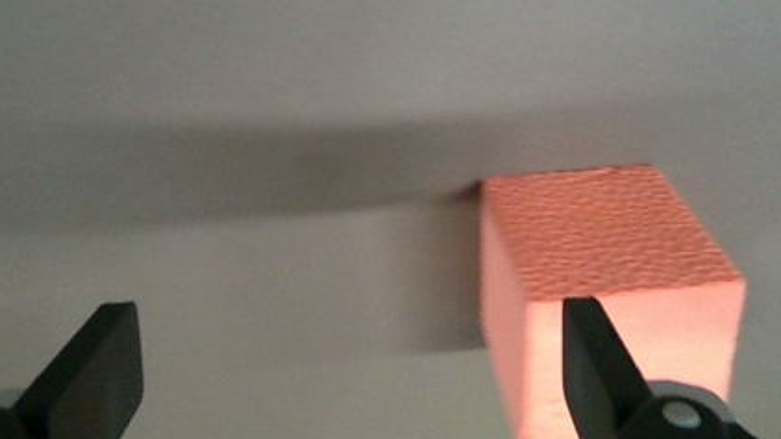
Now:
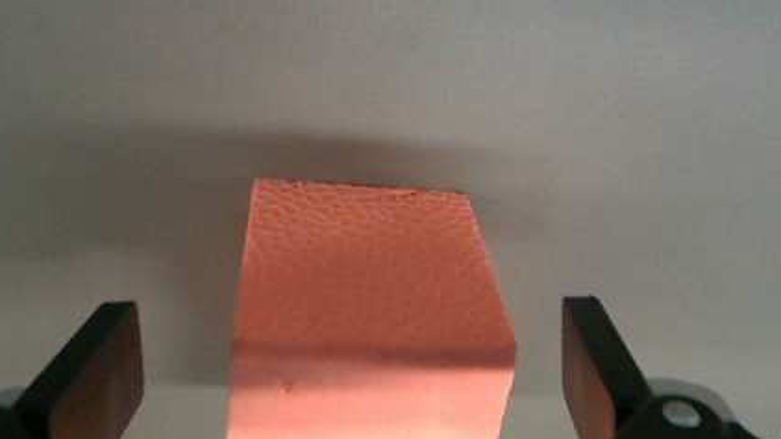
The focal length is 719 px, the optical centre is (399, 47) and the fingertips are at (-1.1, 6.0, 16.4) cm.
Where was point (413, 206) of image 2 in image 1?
[616, 182]
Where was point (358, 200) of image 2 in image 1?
[570, 184]
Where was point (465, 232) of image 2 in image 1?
[666, 197]
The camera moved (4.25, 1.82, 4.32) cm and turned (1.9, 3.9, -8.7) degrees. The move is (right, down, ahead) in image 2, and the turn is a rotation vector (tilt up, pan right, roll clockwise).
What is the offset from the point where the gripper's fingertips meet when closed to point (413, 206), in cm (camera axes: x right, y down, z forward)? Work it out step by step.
Same point in image 1: (616, 182)
Lens distortion: small
With the camera's turn undone = (616, 182) rotated by (-1.9, -3.9, 8.7) degrees = (541, 232)
Parallax in x = 541 - 413 = 128 px
Pixels from centre = 541 - 399 = 142 px
Depth = (focal length · move right - pixels from centre · move ahead) / parallax = (719 · 4.25 - 142 · 4.32) / 128 = (3055.75 - 613.44) / 128 = 2442.31 / 128 = 19.1 cm
Right of the camera = (x - centre x) · depth / focal length = (413 - 399) · 19.1 / 719 = 0.4 cm
Down from the camera = (y - centre y) · depth / focal length = (206 - 47) · 19.1 / 719 = 4.2 cm
Offset = (right, down, depth) - fingertips = (0.4, 4.2, 19.1) - (-1.1, 6.0, 16.4) = (1.5, -1.8, 2.7) cm
Between the fingers? no
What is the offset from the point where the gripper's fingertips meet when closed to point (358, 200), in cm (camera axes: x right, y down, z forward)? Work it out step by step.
Same point in image 1: (570, 184)
Lens distortion: small
With the camera's turn undone = (570, 184) rotated by (-1.9, -3.9, 8.7) degrees = (496, 227)
Parallax in x = 496 - 358 = 138 px
Pixels from centre = 496 - 399 = 97 px
Depth = (focal length · move right - pixels from centre · move ahead) / parallax = (719 · 4.25 - 97 · 4.32) / 138 = (3055.75 - 419.04) / 138 = 2636.71 / 138 = 19.1 cm
Right of the camera = (x - centre x) · depth / focal length = (358 - 399) · 19.1 / 719 = -1.1 cm
Down from the camera = (y - centre y) · depth / focal length = (200 - 47) · 19.1 / 719 = 4.1 cm
Offset = (right, down, depth) - fingertips = (-1.1, 4.1, 19.1) - (-1.1, 6.0, 16.4) = (0.0, -1.9, 2.7) cm
Between the fingers? no
